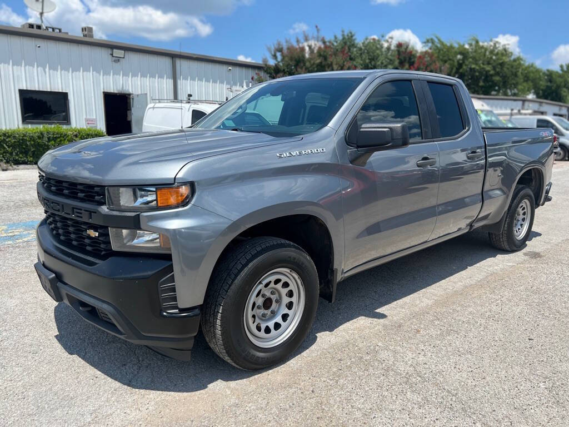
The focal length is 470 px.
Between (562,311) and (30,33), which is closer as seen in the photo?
(562,311)

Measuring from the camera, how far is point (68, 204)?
2873mm

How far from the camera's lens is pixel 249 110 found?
4.17 metres

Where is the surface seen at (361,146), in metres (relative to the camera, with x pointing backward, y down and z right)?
(-3.41, -0.49, 0.56)

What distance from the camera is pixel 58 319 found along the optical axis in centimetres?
377

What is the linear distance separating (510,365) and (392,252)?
123 cm

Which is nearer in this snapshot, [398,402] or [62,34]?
[398,402]

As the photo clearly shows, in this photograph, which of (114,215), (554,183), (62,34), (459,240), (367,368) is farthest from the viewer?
(62,34)

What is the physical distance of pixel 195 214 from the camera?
2592 mm

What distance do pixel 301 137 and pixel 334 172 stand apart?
13.3 inches

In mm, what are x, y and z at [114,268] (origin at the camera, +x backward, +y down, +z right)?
(-2609, 305, -948)

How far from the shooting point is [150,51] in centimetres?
1695

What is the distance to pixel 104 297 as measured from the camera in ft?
8.66

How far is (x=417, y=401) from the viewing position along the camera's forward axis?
279 centimetres

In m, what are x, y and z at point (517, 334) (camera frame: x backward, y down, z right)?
(-3.66, 0.94, 1.82)

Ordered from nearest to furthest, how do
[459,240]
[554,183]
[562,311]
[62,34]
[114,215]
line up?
[114,215], [562,311], [459,240], [554,183], [62,34]

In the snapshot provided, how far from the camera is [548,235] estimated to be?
6824 millimetres

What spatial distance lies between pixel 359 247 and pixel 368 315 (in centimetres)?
74

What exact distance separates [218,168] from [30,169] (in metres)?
12.6

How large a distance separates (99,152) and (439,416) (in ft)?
8.44

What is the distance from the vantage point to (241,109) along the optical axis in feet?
14.0

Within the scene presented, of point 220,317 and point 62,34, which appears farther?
point 62,34

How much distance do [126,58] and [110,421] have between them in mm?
16093
